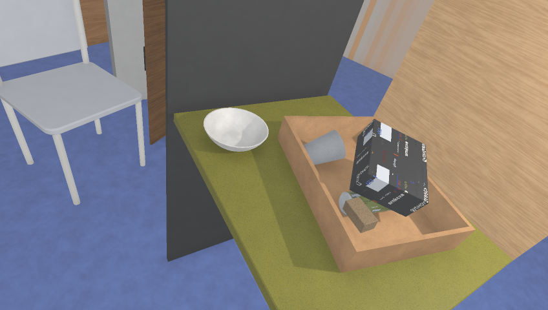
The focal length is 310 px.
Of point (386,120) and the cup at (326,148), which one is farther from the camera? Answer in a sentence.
Point (386,120) is the more distant one.
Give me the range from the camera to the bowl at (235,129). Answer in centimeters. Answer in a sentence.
Its depth is about 82.6 cm.
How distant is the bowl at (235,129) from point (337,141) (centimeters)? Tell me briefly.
roughly 27.2 cm
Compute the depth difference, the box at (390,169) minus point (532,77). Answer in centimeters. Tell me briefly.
-25.1 cm, approximately.
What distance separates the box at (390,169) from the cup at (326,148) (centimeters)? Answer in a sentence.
It's about 16.6 cm.
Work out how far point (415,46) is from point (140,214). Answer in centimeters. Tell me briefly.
Best guess: 142.8 cm.
